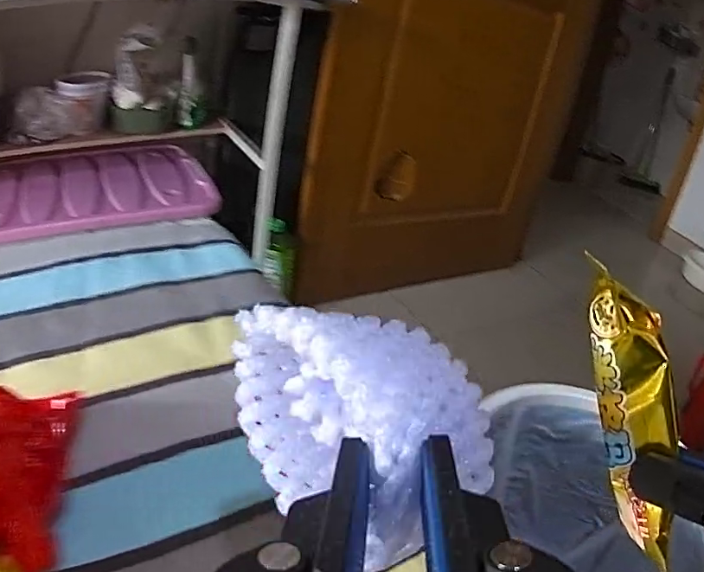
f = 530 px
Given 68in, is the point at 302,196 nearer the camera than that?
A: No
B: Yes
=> B
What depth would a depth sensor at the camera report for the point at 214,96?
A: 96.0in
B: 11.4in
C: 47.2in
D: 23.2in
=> C
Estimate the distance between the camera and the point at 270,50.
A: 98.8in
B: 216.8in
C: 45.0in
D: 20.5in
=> C
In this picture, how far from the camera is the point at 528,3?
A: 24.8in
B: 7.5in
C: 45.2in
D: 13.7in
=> C
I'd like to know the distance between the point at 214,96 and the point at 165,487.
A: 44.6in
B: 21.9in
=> A
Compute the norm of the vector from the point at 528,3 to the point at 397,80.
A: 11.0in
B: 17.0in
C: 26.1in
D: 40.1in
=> B
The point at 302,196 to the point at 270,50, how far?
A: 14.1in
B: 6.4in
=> A
